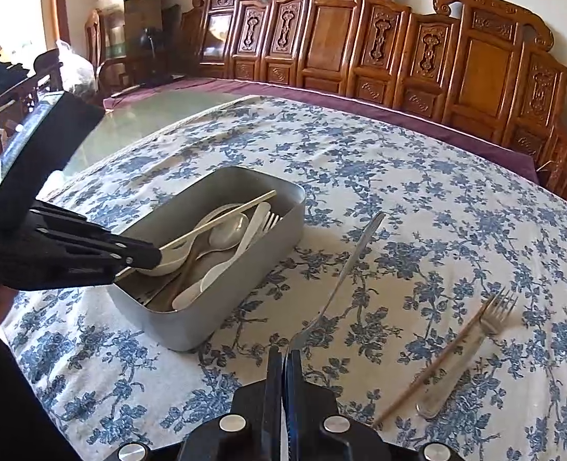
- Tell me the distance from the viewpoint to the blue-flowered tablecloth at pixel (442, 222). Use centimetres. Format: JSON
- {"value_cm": 39.9}
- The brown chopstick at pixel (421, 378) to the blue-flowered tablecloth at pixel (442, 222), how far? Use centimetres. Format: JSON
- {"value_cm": 24.3}
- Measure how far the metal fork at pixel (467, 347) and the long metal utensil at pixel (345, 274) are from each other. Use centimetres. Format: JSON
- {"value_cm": 14.4}
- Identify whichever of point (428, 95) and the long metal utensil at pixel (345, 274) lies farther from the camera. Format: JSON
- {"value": "point (428, 95)"}
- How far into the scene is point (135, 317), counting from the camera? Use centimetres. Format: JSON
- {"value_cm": 24.5}
